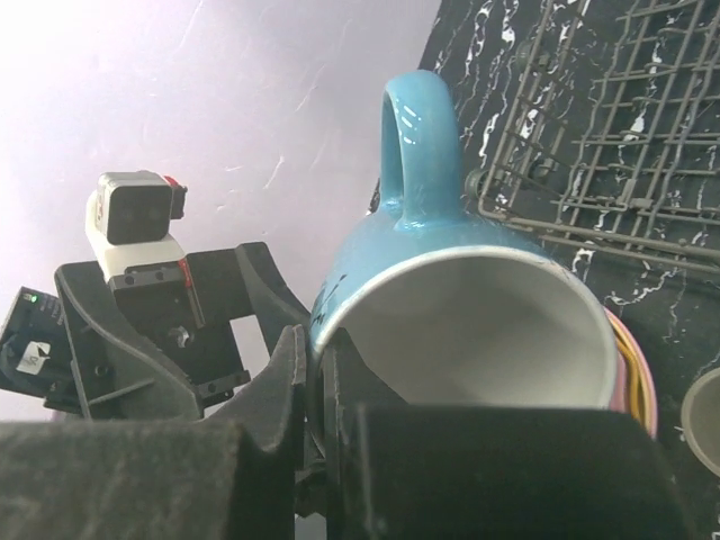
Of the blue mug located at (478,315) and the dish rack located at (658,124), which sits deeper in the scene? dish rack
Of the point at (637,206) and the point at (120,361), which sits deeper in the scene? point at (637,206)
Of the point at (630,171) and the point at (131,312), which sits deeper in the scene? point at (630,171)
